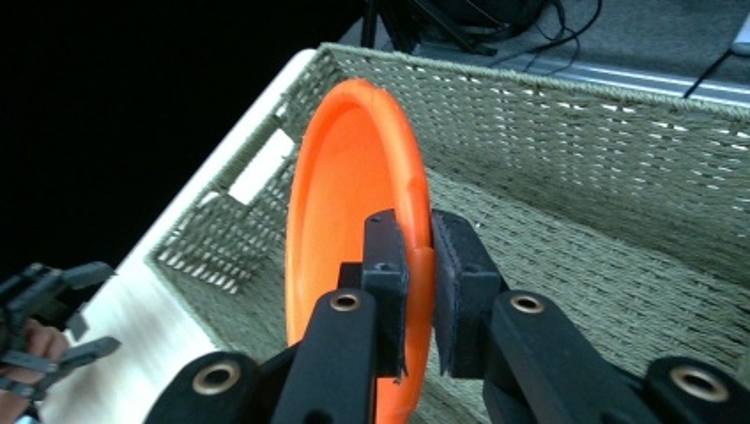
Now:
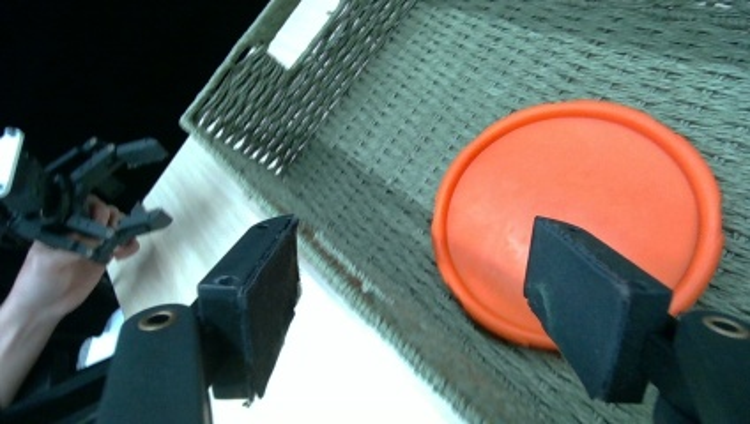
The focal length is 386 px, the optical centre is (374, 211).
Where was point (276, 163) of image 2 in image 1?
[231, 284]
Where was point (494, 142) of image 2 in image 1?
hidden
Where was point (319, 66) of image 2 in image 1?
[273, 199]
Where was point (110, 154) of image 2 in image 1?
[55, 279]
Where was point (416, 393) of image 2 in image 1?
out of view
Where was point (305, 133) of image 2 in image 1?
[258, 255]
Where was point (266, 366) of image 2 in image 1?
on the gripper
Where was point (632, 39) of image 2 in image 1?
[522, 196]
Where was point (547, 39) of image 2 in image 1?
[462, 188]
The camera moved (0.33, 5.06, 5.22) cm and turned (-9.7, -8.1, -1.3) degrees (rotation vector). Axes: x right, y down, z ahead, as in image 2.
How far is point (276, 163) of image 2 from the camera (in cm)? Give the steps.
In image 1: (231, 284)
Lens distortion: small
Corrected for the turn = (231, 284) rotated by (9.7, 8.1, 1.3) degrees = (291, 214)
Parallax in y = 214 - 163 = 51 px
Pixels from centre = 214 - 211 = 3 px
Depth = (focal length · move down - pixels from centre · move ahead) / parallax = (386 · 5.06 - 3 · 5.22) / 51 = (1953.16 - 15.66) / 51 = 1937.5 / 51 = 38.0 cm
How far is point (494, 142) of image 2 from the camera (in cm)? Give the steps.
In image 1: hidden, so can't triangulate
Estimated depth ≈ 25.8 cm
